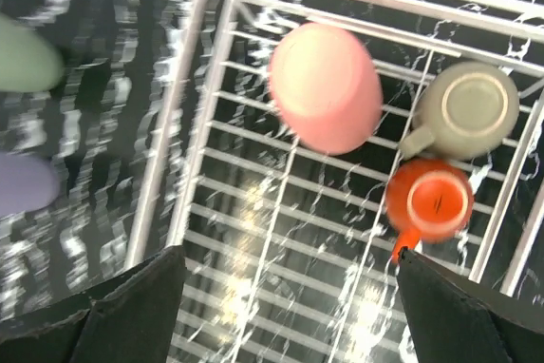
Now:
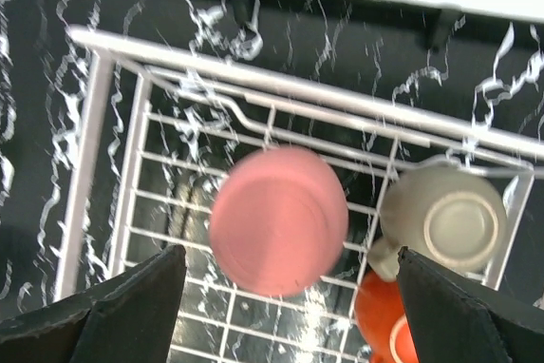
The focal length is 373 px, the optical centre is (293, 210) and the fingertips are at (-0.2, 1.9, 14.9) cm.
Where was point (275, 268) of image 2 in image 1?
[315, 92]
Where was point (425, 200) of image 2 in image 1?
[445, 83]
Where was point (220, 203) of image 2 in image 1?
[279, 50]
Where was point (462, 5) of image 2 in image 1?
out of view
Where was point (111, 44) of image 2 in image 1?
out of view
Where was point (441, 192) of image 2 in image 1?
[459, 73]
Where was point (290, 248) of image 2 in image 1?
[326, 77]
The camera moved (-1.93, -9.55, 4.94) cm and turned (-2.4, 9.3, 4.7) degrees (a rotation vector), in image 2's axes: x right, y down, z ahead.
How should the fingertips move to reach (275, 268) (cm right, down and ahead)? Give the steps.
In image 1: (315, 92)
Lens distortion: small
Corrected for the turn = (315, 92) rotated by (2.4, -9.3, -4.7) degrees = (244, 75)
Disparity in y = 75 - 268 = -193 px
Pixels from centre = 75 - 210 = -135 px
Depth = (focal length · move down - pixels from centre · move ahead) / disparity = (373 · (-9.55) - (-135) · 4.94) / (-193) = (-3562.15 - (-666.9)) / (-193) = -2895.25 / (-193) = 15.0 cm
Right of the camera = (x - centre x) · depth / focal length = (275 - 293) · 15.0 / 373 = -0.7 cm
Down from the camera = (y - centre y) · depth / focal length = (268 - 210) · 15.0 / 373 = 2.3 cm
Offset = (right, down, depth) - fingertips = (-0.7, 2.3, 15.0) - (-0.2, 1.9, 14.9) = (-0.5, 0.4, 0.1) cm
Is that point where the fingertips would close? yes
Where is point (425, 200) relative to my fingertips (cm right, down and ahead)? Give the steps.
In image 1: (445, 83)
Lens distortion: small
Corrected for the turn = (445, 83) rotated by (2.4, -9.3, -4.7) degrees = (369, 63)
Disparity in y = 63 - 200 = -137 px
Pixels from centre = 63 - 210 = -147 px
Depth = (focal length · move down - pixels from centre · move ahead) / disparity = (373 · (-9.55) - (-147) · 4.94) / (-137) = (-3562.15 - (-726.18)) / (-137) = -2835.97 / (-137) = 20.7 cm
Right of the camera = (x - centre x) · depth / focal length = (425 - 293) · 20.7 / 373 = 7.3 cm
Down from the camera = (y - centre y) · depth / focal length = (200 - 210) · 20.7 / 373 = -0.6 cm
Offset = (right, down, depth) - fingertips = (7.3, -0.6, 20.7) - (-0.2, 1.9, 14.9) = (7.5, -2.5, 5.8) cm
Is that point where the fingertips would close? no
